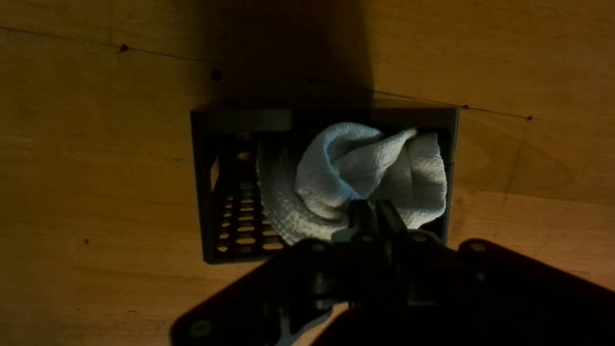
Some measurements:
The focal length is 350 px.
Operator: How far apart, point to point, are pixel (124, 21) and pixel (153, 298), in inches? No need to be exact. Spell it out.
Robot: Nine inches.
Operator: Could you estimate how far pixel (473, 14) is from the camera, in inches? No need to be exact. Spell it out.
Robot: Twelve inches.
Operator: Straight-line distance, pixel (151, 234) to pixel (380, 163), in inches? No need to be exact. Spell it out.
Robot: Nine inches.
